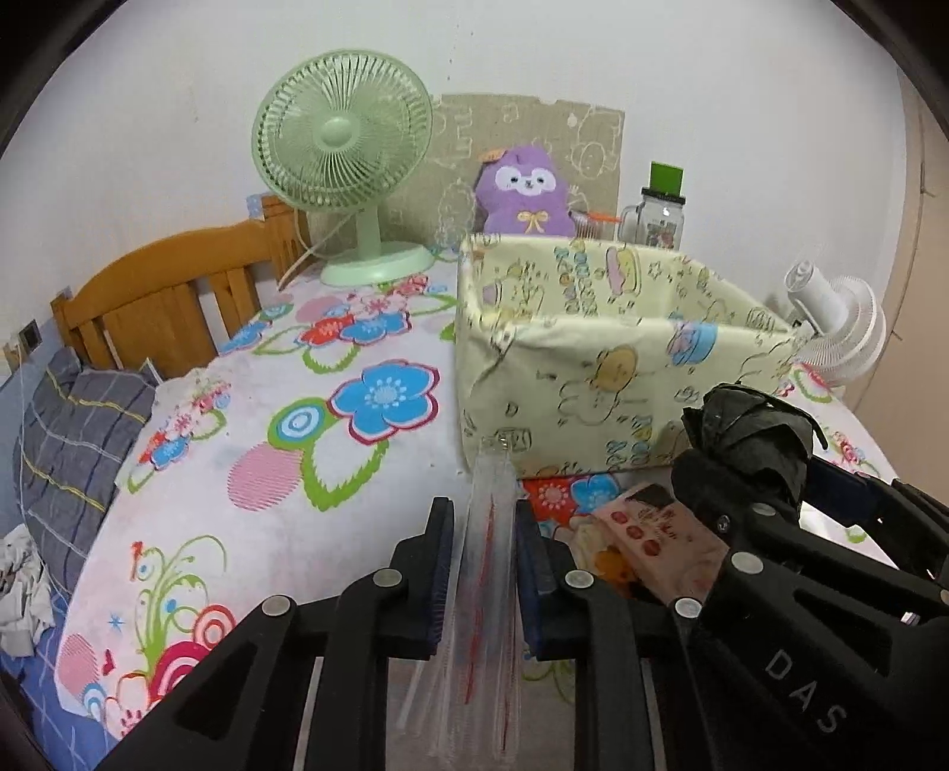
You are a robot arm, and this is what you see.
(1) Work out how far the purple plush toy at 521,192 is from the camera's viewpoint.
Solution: 449 millimeters from the camera.
